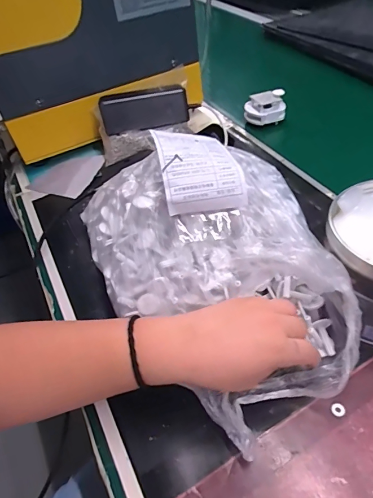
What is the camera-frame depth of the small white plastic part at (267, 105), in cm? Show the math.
Edges: (243, 107), (286, 107)
Physical size parallel to the image plane ≈ 7.7 cm
Size in pixels = 286 − 243 = 43 px
Focal length ≈ 370 px
Distance from the camera = focal length × physical size ÷ size in pixels = 370 × 7.7 ÷ 43 = 66.3 cm
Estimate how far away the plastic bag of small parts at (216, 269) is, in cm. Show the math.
Edges: (134, 162), (331, 397)
Physical size parallel to the image plane ≈ 28.0 cm
Size in pixels = √((331 − 134)² + (397 − 162)²) = 307 px
Distance from the camera = focal length × physical size ÷ size in pixels = 370 × 28.0 ÷ 307 = 33.7 cm
